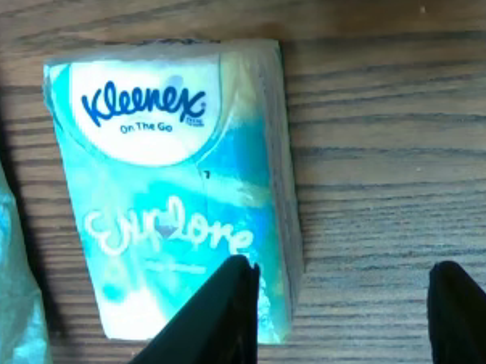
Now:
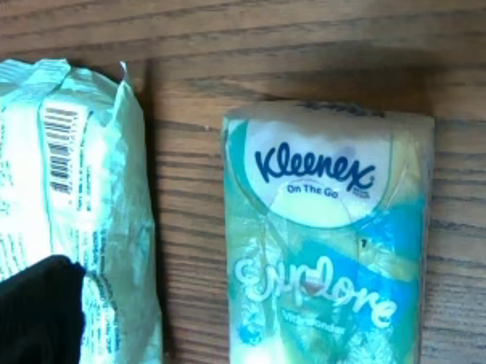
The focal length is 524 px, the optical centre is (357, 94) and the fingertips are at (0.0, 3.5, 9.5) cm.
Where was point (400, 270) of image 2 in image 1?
[249, 196]
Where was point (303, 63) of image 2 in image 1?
[138, 3]
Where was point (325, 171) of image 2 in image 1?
[155, 105]
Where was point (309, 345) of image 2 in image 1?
[175, 291]
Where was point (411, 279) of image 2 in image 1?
[263, 204]
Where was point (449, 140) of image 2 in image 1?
[299, 63]
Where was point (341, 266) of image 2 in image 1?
[191, 203]
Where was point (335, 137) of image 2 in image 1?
[160, 67]
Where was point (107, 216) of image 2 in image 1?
out of view
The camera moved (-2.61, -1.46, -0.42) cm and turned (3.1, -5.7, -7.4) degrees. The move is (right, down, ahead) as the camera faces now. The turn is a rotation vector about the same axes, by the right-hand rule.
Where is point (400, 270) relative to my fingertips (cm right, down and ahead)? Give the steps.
In image 1: (249, 196)
Lens distortion: small
With the camera's turn undone = (249, 196) rotated by (-3.1, 5.7, 7.4) degrees = (287, 212)
Parallax in x = 287 − 400 = -113 px
Pixels from centre = 287 − 357 = -70 px
Depth = (focal length × move right − pixels from centre × move ahead) / parallax = (524 × (-2.61) − (-70) × (-0.42)) / (-113) = (-1367.64 − 29.4) / (-113) = -1397.04 / (-113) = 12.4 cm
Right of the camera = (x − centre x) × depth / focal length = (400 − 357) × 12.4 / 524 = 1.0 cm
Down from the camera = (y − centre y) × depth / focal length = (270 − 94) × 12.4 / 524 = 4.2 cm
Offset = (right, down, depth) − fingertips = (1.0, 4.2, 12.4) − (0.0, 3.5, 9.5) = (1.0, 0.7, 2.9) cm
If I closed now, would that point be between the fingertips? no
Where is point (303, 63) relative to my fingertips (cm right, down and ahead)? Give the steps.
In image 1: (138, 3)
Lens distortion: small
With the camera's turn undone = (138, 3) rotated by (-3.1, 5.7, 7.4) degrees = (209, 12)
Parallax in x = 209 − 303 = -94 px
Pixels from centre = 209 − 357 = -148 px
Depth = (focal length × move right − pixels from centre × move ahead) / parallax = (524 × (-2.61) − (-148) × (-0.42)) / (-94) = (-1367.64 − 62.16) / (-94) = -1429.8 / (-94) = 15.2 cm
Right of the camera = (x − centre x) × depth / focal length = (303 − 357) × 15.2 / 524 = -1.6 cm
Down from the camera = (y − centre y) × depth / focal length = (63 − 94) × 15.2 / 524 = -0.9 cm
Offset = (right, down, depth) − fingertips = (-1.6, -0.9, 15.2) − (0.0, 3.5, 9.5) = (-1.6, -4.4, 5.7) cm
If I closed now, would that point be between the fingertips? no
